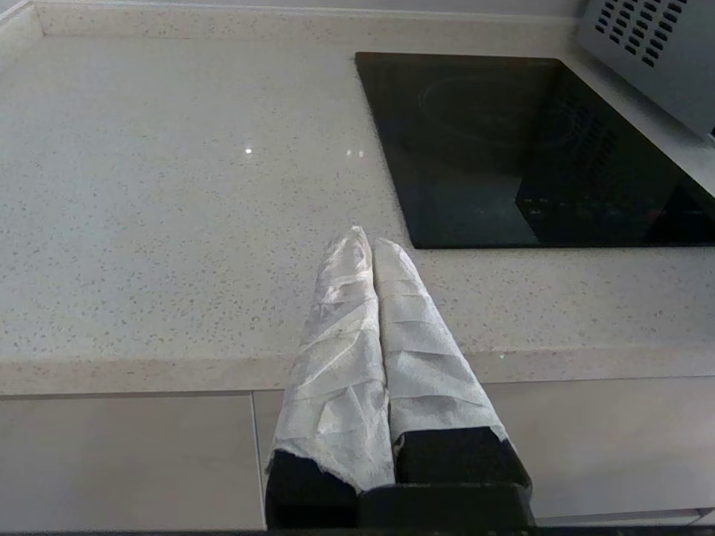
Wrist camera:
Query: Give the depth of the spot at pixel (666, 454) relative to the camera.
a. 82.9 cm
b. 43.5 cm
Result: b
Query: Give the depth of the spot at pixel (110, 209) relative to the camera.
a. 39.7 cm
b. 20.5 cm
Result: a
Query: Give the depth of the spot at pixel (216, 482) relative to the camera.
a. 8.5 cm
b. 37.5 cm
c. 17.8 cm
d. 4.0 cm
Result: b
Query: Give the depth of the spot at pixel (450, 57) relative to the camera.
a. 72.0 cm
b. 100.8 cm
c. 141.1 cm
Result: a
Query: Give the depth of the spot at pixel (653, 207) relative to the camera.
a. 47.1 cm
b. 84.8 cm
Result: a
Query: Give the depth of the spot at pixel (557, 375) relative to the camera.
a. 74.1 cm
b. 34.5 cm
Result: b
